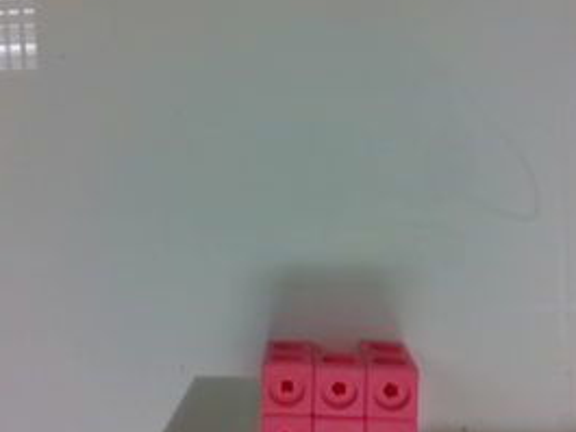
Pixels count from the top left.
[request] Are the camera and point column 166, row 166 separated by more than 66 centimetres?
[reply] Nope
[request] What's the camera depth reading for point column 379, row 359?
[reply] I'd estimate 26 centimetres.
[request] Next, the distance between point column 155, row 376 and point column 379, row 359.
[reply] 10 centimetres
